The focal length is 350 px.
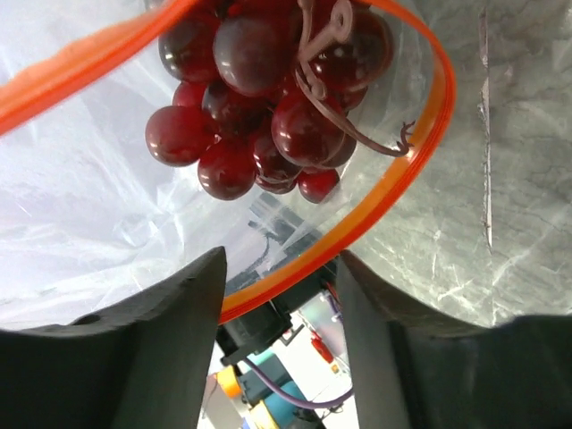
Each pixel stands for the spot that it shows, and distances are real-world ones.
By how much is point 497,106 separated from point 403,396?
0.104 meters

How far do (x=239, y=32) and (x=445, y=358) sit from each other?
0.282ft

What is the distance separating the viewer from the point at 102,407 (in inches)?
2.37

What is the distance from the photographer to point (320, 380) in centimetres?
187.5

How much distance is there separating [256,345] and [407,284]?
0.663 feet

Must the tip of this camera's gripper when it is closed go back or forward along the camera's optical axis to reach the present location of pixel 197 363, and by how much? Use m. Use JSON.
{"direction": "back", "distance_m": 0.043}

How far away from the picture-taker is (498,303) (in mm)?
184

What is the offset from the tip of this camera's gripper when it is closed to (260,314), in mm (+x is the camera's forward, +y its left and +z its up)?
(249, 31, -96)

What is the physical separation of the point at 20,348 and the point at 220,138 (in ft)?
0.302

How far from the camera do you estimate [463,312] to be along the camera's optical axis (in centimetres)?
22.0

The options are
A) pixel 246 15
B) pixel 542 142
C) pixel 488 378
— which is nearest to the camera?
pixel 488 378

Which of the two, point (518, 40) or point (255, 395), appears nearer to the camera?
point (518, 40)

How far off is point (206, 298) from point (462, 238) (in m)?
0.132

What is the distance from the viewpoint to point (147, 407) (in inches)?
2.88

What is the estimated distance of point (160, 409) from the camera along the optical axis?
79 millimetres

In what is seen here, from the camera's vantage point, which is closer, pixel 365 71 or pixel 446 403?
pixel 446 403

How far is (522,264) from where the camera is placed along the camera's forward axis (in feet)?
0.502

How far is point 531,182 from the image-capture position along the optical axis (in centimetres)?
12.6

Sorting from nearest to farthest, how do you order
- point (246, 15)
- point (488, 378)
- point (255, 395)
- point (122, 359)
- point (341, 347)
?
point (488, 378), point (122, 359), point (246, 15), point (341, 347), point (255, 395)

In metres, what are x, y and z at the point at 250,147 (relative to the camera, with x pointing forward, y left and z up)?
(0.124, 0.015, 0.023)

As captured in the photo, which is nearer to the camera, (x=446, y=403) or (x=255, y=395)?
(x=446, y=403)

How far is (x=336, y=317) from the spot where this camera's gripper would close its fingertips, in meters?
0.394

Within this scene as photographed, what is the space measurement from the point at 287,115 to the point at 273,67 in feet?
0.044

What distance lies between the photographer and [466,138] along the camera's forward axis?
140mm

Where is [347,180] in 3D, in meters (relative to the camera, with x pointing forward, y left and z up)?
(0.254, -0.039, 0.024)

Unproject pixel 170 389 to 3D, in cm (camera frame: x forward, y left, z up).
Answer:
(8.4, 3.0, -4.3)

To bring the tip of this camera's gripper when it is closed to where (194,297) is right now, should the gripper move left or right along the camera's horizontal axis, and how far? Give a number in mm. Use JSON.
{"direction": "left", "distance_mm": 24}
